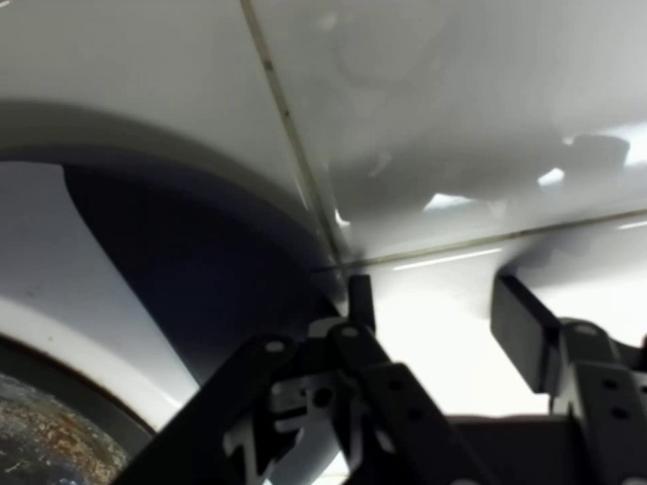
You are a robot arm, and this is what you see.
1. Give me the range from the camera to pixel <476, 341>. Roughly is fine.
I'd say 7 in.
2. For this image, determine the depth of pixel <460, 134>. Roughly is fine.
It's roughly 6 in from the lens.
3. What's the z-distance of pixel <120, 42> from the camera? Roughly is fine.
That's 6 in.
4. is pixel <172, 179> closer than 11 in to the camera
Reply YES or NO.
YES
